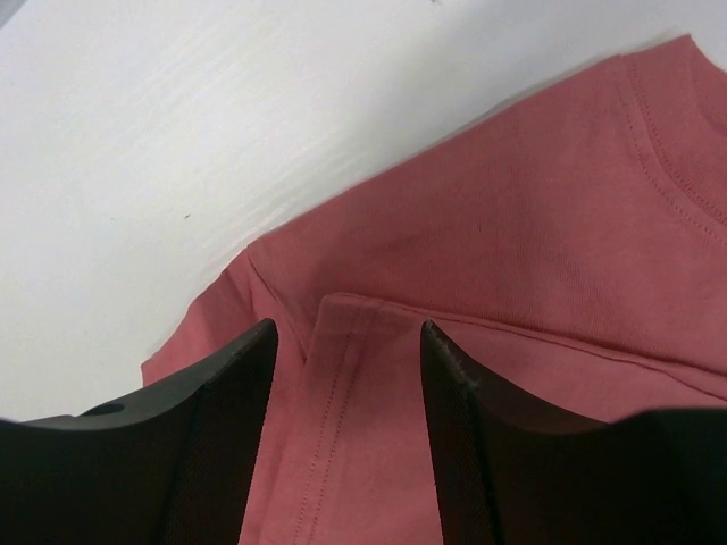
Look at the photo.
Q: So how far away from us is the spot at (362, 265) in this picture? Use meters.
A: Somewhere near 0.178 meters.
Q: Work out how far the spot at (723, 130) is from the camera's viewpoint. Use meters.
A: The spot at (723, 130) sits about 0.153 meters away.
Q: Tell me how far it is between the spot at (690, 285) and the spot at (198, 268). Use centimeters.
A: They're about 19.3 centimeters apart.
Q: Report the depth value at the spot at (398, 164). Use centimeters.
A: 17.1 centimeters.
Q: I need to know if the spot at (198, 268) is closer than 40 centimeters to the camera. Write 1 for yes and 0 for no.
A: 1
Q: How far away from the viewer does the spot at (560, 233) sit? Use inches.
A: The depth is 6.5 inches.
